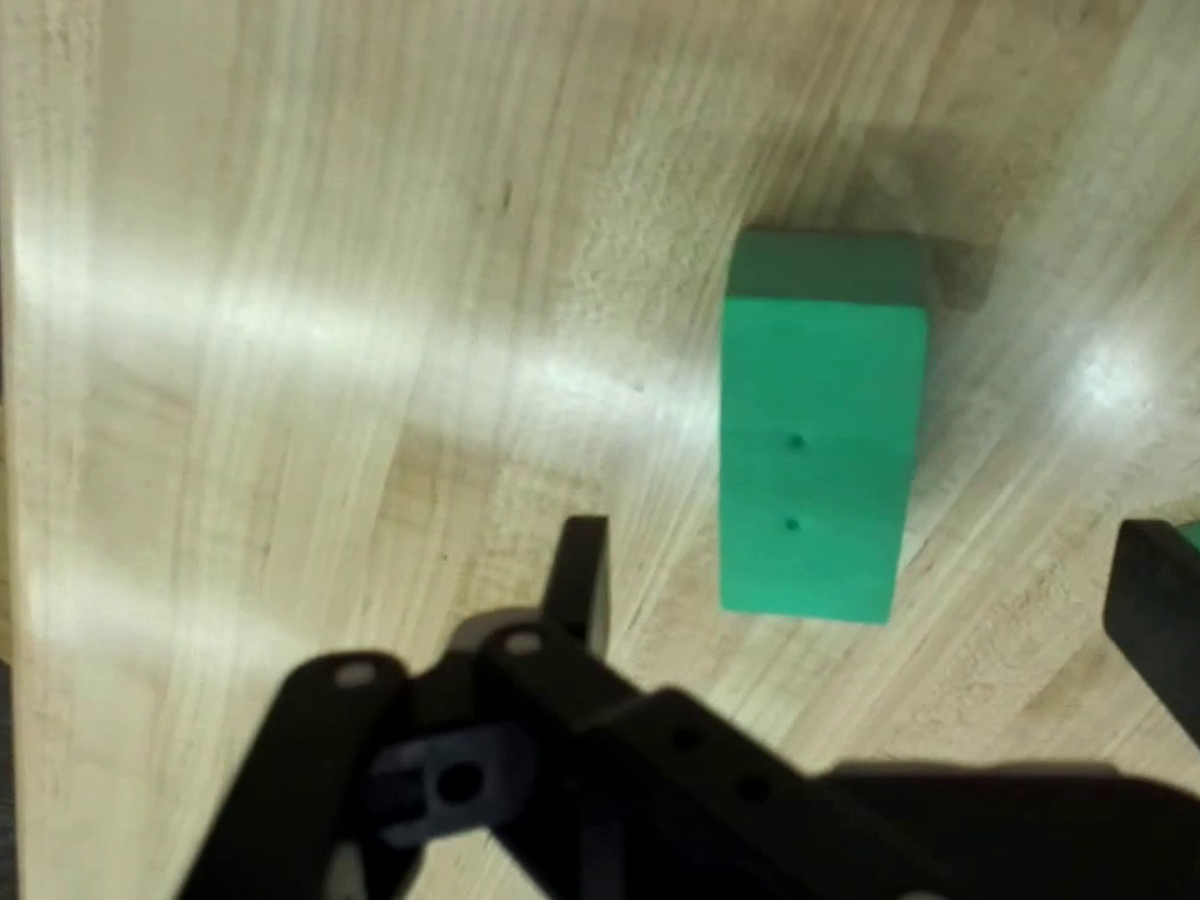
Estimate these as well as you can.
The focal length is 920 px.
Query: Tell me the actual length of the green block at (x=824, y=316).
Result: 8.1cm
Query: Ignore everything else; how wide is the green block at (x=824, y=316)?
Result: 3.7cm
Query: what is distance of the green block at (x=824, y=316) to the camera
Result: 16.5cm
